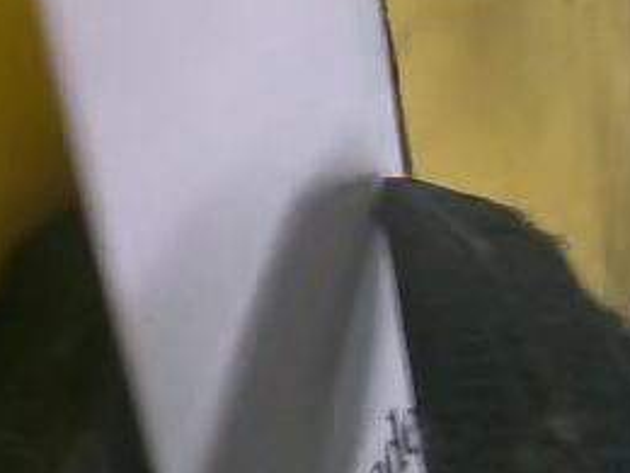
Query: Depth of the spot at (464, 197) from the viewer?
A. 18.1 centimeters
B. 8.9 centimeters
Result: B
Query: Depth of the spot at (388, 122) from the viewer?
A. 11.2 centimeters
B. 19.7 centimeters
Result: A
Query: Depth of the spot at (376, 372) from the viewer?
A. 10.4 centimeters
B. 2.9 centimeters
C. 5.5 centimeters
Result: A
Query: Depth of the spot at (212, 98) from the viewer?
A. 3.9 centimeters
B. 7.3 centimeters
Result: B
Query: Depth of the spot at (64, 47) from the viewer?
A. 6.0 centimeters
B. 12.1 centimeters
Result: A
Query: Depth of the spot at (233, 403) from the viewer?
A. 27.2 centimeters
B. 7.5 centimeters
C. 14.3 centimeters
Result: B
